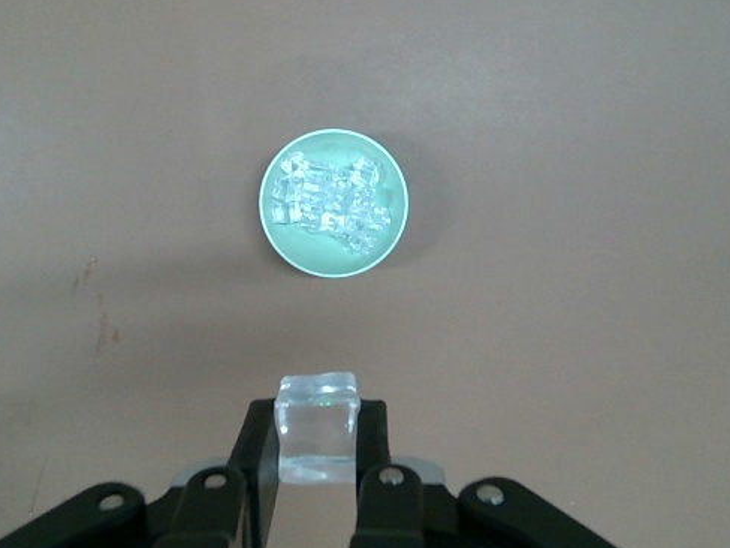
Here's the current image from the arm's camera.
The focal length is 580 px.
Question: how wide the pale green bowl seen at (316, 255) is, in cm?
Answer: 13.5

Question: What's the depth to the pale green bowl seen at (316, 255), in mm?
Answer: 551

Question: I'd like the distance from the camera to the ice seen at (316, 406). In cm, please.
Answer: 15.3

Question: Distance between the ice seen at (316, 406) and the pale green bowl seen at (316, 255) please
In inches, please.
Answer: 15.7

